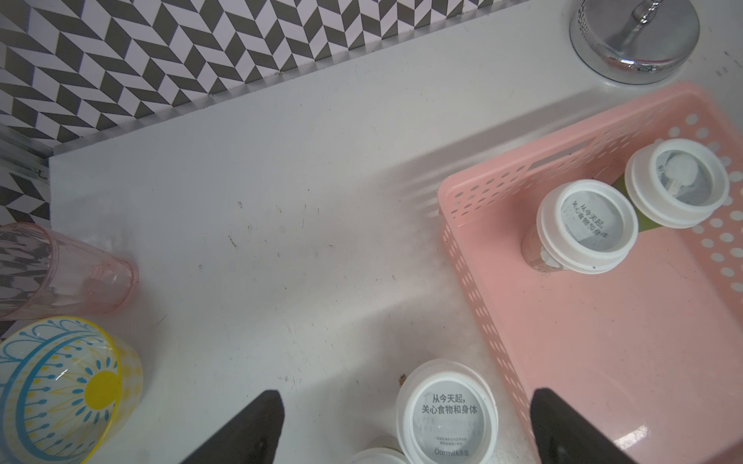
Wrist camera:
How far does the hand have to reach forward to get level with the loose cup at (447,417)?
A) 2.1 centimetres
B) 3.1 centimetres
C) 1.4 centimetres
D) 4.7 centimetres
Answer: D)
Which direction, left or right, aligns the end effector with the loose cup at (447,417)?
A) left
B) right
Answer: B)
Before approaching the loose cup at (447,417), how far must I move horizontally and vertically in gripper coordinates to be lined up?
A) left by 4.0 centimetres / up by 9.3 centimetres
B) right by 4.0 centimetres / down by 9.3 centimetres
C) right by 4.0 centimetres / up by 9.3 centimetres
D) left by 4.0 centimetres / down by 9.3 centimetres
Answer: B)
